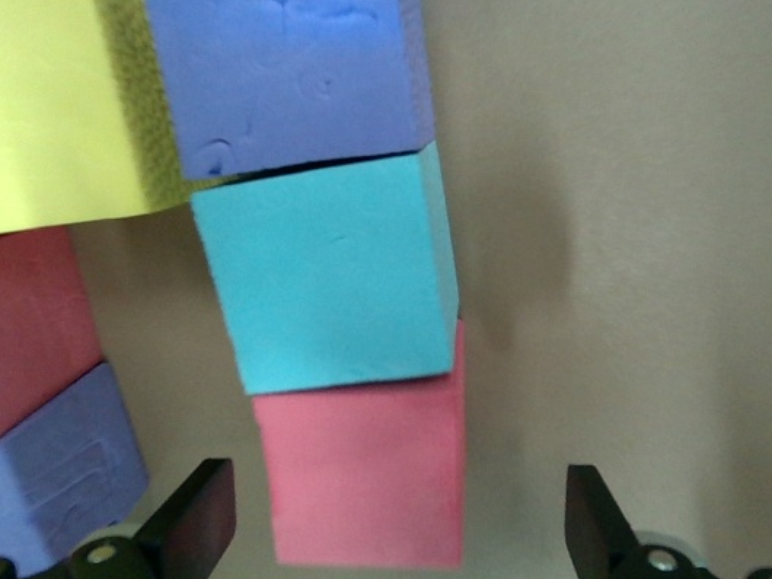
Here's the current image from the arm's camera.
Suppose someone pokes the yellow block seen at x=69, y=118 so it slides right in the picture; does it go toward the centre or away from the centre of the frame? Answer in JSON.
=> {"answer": "toward the centre"}
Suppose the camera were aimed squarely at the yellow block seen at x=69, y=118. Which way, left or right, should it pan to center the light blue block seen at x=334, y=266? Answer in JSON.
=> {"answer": "right"}
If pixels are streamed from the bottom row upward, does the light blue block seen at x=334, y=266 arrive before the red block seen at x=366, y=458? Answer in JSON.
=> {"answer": "no"}
